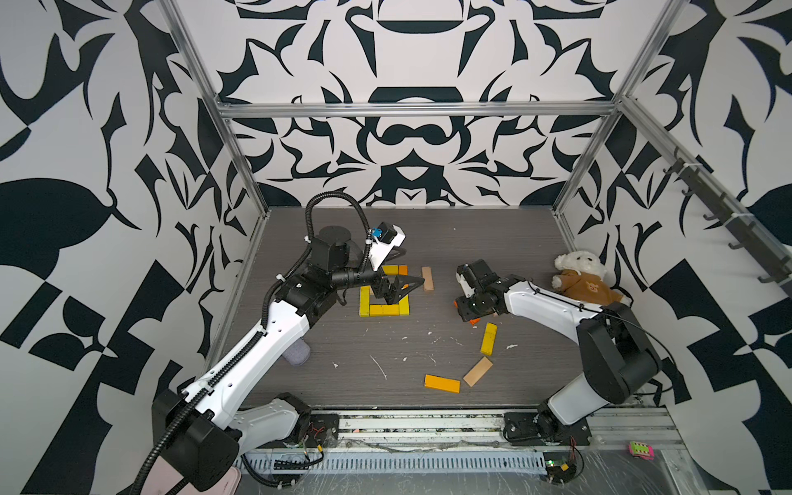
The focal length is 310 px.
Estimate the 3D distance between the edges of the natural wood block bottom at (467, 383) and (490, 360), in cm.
8.9
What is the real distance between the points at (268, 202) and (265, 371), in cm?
92.2
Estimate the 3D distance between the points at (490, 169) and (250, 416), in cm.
102.7
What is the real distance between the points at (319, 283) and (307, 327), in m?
0.082
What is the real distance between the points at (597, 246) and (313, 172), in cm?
101.0
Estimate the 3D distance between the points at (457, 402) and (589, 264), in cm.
57.0
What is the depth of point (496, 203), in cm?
127.1
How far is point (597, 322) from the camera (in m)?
0.476
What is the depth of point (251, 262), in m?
1.096
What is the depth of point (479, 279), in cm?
73.9
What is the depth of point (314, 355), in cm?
87.1
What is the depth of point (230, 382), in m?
0.421
